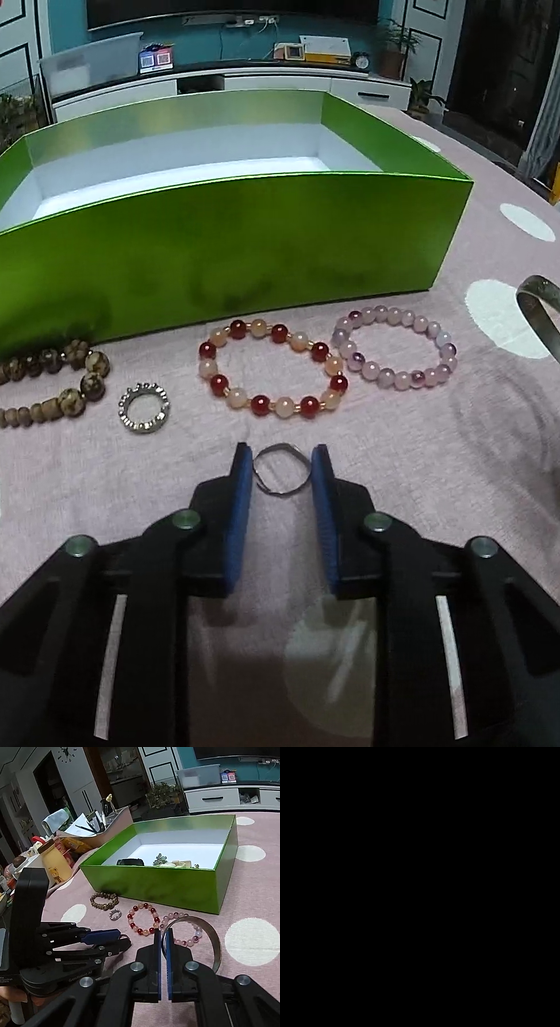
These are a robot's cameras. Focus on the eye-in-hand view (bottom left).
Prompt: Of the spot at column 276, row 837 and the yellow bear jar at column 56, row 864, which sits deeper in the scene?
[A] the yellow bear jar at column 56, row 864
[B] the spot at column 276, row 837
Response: A

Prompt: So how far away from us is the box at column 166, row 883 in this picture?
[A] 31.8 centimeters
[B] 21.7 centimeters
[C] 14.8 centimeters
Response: B

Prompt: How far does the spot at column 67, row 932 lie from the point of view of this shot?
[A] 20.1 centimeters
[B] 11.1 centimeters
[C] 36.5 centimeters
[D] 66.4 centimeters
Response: A

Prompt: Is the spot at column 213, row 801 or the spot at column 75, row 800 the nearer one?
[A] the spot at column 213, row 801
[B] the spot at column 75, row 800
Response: A

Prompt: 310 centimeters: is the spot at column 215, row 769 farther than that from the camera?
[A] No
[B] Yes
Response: A

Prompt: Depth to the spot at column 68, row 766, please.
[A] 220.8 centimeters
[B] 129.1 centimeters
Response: A

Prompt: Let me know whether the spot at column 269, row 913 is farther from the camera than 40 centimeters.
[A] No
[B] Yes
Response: A

